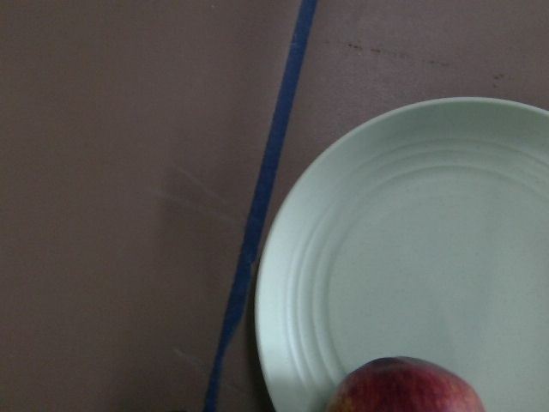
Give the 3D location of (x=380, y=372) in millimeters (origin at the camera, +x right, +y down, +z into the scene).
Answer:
(44, 71, 167)

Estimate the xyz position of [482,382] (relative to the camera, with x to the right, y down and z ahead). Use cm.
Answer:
(11.4, 9.8, 21.8)

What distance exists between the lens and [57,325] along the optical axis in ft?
0.789

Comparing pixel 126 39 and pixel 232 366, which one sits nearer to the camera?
pixel 232 366

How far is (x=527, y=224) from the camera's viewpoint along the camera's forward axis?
0.230 m

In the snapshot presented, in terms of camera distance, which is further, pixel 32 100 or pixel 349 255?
pixel 32 100

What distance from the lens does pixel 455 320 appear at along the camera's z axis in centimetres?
22.4

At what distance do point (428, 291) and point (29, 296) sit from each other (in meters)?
0.240

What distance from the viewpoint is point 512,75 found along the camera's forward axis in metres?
0.249

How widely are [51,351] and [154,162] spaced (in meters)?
0.130

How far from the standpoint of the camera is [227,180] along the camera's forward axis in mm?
248

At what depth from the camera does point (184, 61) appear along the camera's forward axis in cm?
26.0

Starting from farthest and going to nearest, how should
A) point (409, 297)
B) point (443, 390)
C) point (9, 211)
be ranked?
point (9, 211) > point (409, 297) > point (443, 390)

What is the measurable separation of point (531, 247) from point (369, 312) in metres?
0.101

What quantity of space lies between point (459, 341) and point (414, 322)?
26mm

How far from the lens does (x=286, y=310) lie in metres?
0.221

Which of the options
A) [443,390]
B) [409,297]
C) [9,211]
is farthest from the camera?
[9,211]

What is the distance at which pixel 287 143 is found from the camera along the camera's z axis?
25.0 cm

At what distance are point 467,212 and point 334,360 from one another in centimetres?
11.6

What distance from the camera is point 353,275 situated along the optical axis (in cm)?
23.1

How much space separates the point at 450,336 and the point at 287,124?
0.158 m

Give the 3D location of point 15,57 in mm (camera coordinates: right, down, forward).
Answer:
(-175, -100, 267)

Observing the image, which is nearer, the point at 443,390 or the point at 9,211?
the point at 443,390
